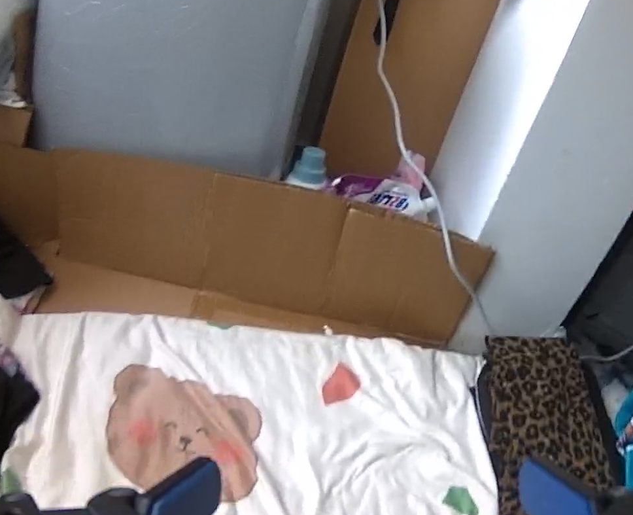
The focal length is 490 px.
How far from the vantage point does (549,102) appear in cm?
58.5

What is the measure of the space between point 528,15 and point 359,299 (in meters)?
0.559

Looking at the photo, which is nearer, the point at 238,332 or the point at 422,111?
the point at 238,332

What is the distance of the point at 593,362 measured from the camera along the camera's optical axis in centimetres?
89.0

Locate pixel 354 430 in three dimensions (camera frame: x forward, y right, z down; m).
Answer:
(0.625, 0.049, 0.234)

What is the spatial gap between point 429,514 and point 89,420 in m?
0.448

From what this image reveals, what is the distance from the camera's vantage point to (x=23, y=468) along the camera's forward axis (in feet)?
1.491

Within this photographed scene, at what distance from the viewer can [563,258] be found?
72.3 cm

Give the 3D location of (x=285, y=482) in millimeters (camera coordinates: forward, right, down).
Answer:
(539, -42, 268)

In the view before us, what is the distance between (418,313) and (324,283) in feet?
0.541

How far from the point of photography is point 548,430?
0.582 metres

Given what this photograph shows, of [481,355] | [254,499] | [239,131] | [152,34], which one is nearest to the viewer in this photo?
[254,499]

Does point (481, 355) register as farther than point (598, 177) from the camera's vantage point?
Yes

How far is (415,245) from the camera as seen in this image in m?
0.720

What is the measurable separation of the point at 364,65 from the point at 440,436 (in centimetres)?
67.6

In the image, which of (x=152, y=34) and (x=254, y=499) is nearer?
(x=254, y=499)

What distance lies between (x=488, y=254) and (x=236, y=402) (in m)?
0.425

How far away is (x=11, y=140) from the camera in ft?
2.225

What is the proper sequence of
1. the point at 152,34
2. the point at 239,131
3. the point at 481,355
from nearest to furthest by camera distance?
the point at 152,34 → the point at 239,131 → the point at 481,355

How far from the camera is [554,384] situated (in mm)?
656

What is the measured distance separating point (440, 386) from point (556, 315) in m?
0.269

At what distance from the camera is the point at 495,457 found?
60.2cm

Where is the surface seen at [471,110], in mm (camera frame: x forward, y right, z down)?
(847, 279, -283)
